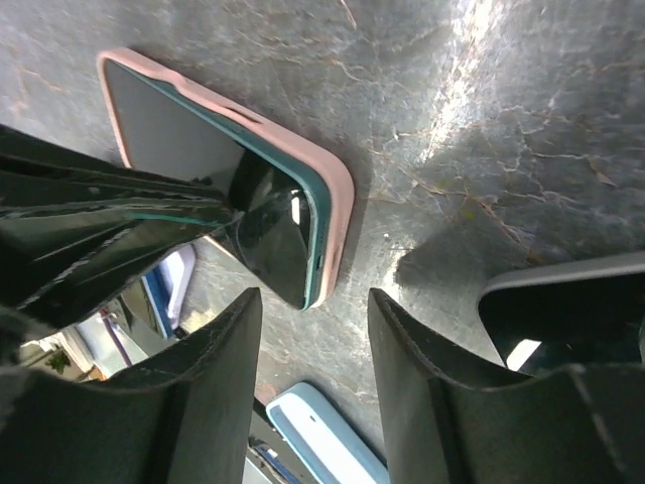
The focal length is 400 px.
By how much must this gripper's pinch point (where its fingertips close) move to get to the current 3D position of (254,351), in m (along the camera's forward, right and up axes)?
(-0.020, -0.020, -0.015)

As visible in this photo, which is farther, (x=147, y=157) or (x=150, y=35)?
(x=147, y=157)

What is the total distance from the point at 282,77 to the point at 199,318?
22.8 centimetres

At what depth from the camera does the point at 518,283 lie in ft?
0.346

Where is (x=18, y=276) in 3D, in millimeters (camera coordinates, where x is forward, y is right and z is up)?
(133, -103, -11)

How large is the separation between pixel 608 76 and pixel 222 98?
12.9 cm

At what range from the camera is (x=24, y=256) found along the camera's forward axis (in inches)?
5.17

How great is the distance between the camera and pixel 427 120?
11.1cm

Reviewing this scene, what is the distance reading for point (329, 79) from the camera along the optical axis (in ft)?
0.412

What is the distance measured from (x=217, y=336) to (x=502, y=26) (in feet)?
0.324

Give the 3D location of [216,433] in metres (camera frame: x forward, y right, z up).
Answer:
(0.082, -0.022, -0.040)

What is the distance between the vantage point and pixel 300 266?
15.5 centimetres

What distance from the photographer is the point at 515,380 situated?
0.067m

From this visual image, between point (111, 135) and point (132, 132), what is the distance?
0.060 meters

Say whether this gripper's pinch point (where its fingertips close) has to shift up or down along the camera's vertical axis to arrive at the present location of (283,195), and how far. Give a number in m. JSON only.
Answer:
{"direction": "up", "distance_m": 0.038}

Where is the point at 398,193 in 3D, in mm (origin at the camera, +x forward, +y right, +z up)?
(130, 26, 16)

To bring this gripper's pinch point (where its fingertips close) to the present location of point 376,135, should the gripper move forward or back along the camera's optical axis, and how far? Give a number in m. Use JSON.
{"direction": "back", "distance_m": 0.024}

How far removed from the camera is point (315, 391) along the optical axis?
0.235 metres

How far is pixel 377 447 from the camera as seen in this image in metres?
0.226

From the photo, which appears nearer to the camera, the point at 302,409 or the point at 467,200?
the point at 467,200

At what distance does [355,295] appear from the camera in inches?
6.74

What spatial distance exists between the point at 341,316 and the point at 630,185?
124mm

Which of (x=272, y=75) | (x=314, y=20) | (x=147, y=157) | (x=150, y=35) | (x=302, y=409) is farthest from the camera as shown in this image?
(x=302, y=409)

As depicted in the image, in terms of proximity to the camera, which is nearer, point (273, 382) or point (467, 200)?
point (467, 200)

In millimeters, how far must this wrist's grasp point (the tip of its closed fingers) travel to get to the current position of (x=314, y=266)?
12

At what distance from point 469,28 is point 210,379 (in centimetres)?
9.8

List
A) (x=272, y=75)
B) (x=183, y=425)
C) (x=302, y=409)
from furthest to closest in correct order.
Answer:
(x=302, y=409)
(x=272, y=75)
(x=183, y=425)
